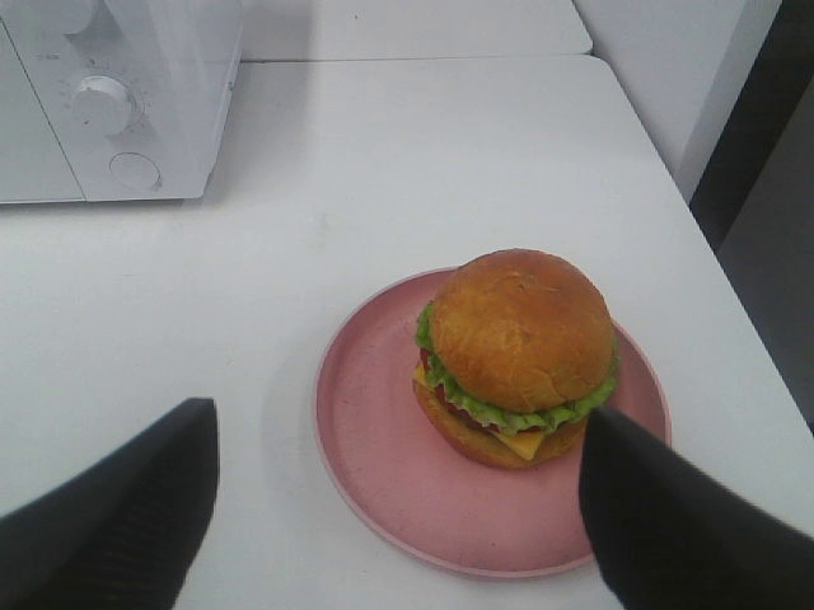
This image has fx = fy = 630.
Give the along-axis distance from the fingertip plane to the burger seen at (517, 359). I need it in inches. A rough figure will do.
Roughly 7 in.

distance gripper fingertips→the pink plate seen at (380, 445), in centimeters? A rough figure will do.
Approximately 26 cm.

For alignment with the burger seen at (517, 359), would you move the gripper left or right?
Confirmed: right.

